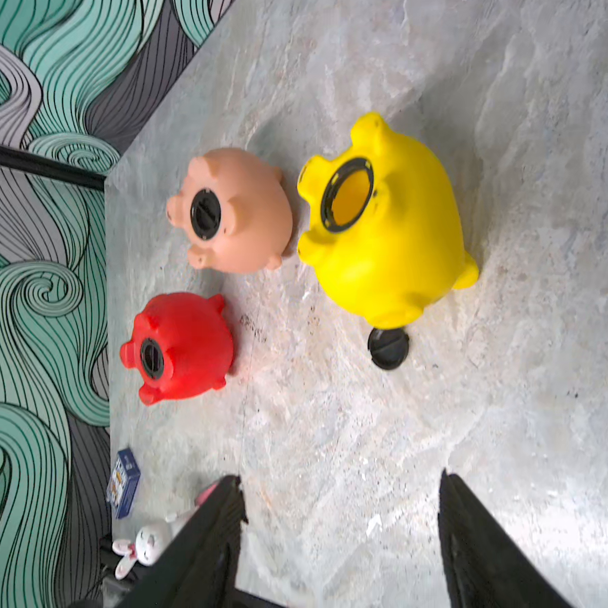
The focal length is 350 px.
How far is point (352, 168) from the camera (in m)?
0.221
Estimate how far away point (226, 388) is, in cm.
42.4
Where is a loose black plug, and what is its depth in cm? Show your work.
Pixel: (387, 347)
Endpoints: (368, 350), (409, 348)
Size in pixels = √((409 - 368)² + (350 - 348)²) = 41 px
Actual size ≈ 3.5 cm
Distance from the camera = focal length × actual size / size in pixels = 350 × 3.5 / 41 = 29.9 cm
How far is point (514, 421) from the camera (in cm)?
23.6
